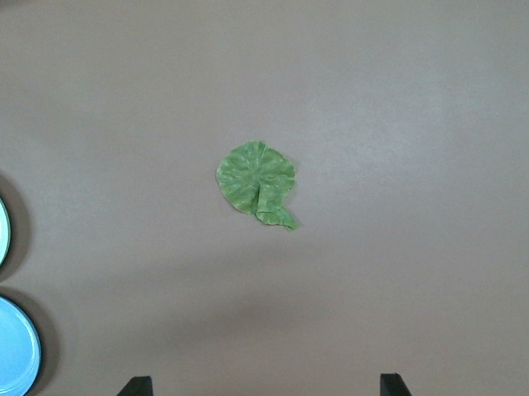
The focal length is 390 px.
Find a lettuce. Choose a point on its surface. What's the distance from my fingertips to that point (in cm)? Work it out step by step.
Where the fingertips would meet: at (267, 380), depth ≈ 16.4 cm
Lettuce: at (258, 182), depth ≈ 57.8 cm
Ahead = object depth - fingertip depth = 57.8 - 16.4 = 41.4 cm
Right of the fingertips ≈ -4.1 cm
Down from the fingertips ≈ -14.6 cm
Total distance = √(ahead² + right² + down²) = √(41.4² + (-4.1)² + (-14.6)²) = 44.1 cm
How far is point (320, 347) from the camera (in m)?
0.610
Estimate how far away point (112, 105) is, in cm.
57.5
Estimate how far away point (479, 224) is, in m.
0.579
